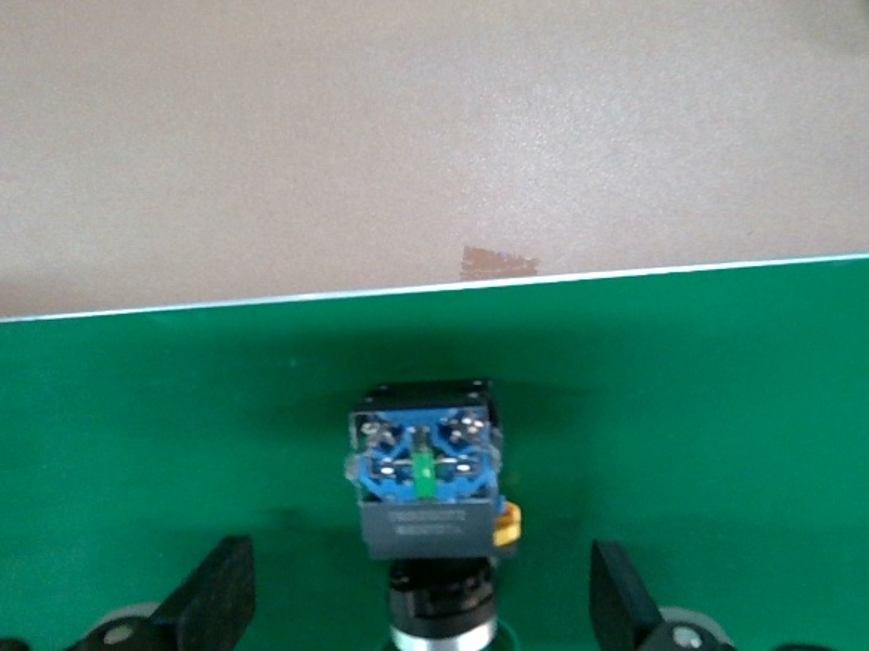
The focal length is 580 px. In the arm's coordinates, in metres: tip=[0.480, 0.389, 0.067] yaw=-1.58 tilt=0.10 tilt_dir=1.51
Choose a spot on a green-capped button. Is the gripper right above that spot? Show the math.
Green-capped button: at (429, 506)
Where the gripper would land: (426, 555)
Error right in the image ≈ 0.004 m
Error up in the image ≈ 0.021 m
Image right, in the arm's axes = (cos(yaw), sin(yaw)) = (cos(-1.58), sin(-1.58)) = (-0.009, -1.000)
Image up, in the arm's axes = (-sin(yaw), cos(yaw)) = (1.000, -0.009)
Move = error right × image right + error up × image up = 0.004 × (-0.009, -1.000) + 0.021 × (1.000, -0.009) = (0.021, -0.004) m
Target = tip + move = (0.480, 0.389) + (0.021, -0.004) = (0.501, 0.385) m
Distance to move = √(0.021² + (-0.004)²) = 0.021 m
Lined up (within 0.02 m)? 0.021 ≥ 0.02, so no
